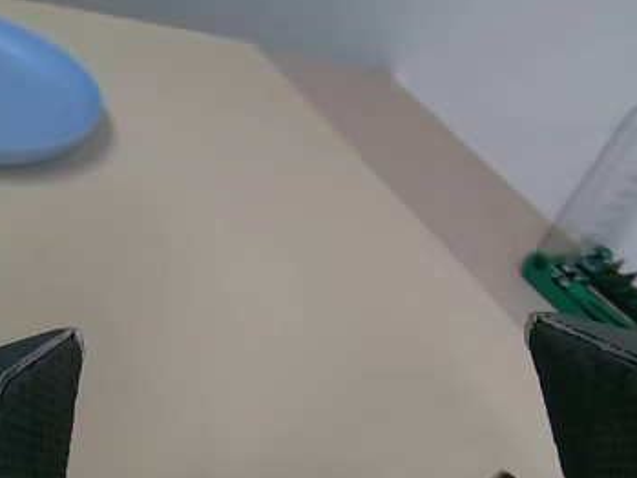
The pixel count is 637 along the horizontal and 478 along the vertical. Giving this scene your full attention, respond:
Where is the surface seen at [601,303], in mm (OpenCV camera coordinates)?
(219, 52, 585)

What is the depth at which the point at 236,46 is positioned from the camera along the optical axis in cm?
75.8

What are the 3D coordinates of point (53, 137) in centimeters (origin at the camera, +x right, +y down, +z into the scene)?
(-16.7, -6.4, 44.5)

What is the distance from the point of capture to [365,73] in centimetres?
85.9

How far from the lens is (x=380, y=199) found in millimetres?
604

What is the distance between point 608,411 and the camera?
0.276 feet

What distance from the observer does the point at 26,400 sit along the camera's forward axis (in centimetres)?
7.5

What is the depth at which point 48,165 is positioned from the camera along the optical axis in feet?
1.439

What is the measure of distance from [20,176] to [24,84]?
0.107m

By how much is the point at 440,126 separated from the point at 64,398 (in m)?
0.763

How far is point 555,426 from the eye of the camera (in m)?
0.099

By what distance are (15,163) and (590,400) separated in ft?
1.285

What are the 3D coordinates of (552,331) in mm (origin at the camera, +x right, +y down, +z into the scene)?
(31, 12, 100)

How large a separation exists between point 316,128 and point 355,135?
4.5 centimetres

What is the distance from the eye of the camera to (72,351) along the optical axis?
0.093m

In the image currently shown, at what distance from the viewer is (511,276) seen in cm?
59.9
